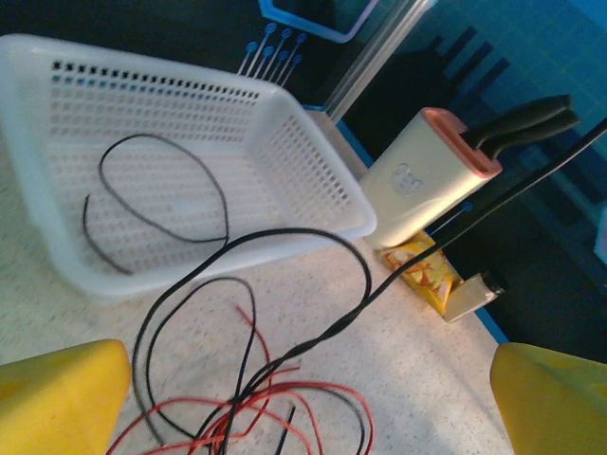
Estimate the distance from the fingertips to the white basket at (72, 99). The separation between the fingertips and the white basket at (72, 99) measures 397 mm.
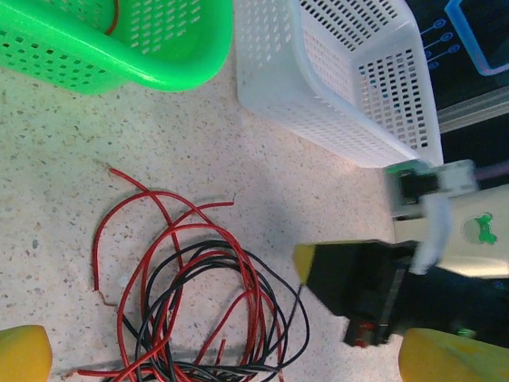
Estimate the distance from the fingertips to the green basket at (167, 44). The separation between the fingertips and the green basket at (167, 44) measures 216 mm.
